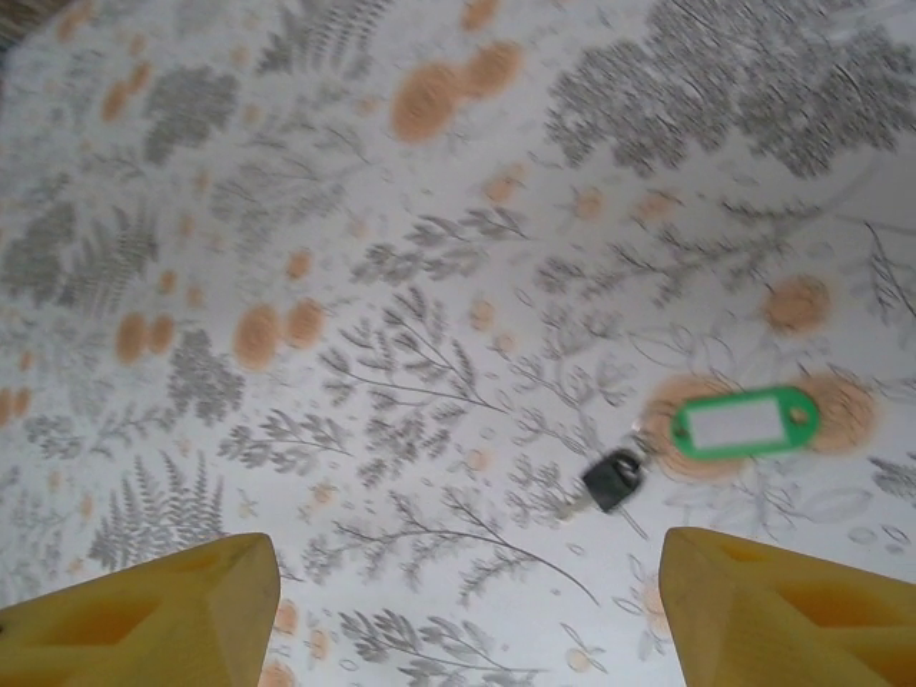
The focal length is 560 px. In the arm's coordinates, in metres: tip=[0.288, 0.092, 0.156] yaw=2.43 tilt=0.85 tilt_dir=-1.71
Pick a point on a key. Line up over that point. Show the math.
Key: pixel (611, 480)
Where the gripper would land: (662, 512)
Error right in the image ≈ -0.018 m
Error up in the image ≈ 0.013 m
Image right, in the arm's axes = (cos(yaw), sin(yaw)) = (cos(2.43), sin(2.43)) = (-0.757, 0.653)
Image up, in the arm's axes = (-sin(yaw), cos(yaw)) = (-0.653, -0.757)
Move = error right × image right + error up × image up = -0.018 × (-0.757, 0.653) + 0.013 × (-0.653, -0.757) = (0.005, -0.022) m
Goal = tip + move = (0.288, 0.092) + (0.005, -0.022) = (0.293, 0.070) m
Distance to move = √(0.005² + (-0.022)²) = 0.023 m
Lined up before the move (within 0.02 m)? 0.023 ≥ 0.02, so no
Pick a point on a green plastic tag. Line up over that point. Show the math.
Green plastic tag: pixel (777, 418)
Where the gripper would land: (662, 512)
Error right in the image ≈ 0.044 m
Error up in the image ≈ 0.032 m
Image right, in the arm's axes = (cos(yaw), sin(yaw)) = (cos(2.43), sin(2.43)) = (-0.757, 0.653)
Image up, in the arm's axes = (-sin(yaw), cos(yaw)) = (-0.653, -0.757)
Move = error right × image right + error up × image up = 0.044 × (-0.757, 0.653) + 0.032 × (-0.653, -0.757) = (-0.054, 0.005) m
Goal = tip + move = (0.288, 0.092) + (-0.054, 0.005) = (0.234, 0.097) m
Distance to move = √((-0.054)² + 0.005²) = 0.054 m
Lined up before the move (within 0.02 m)? 0.054 ≥ 0.02, so no
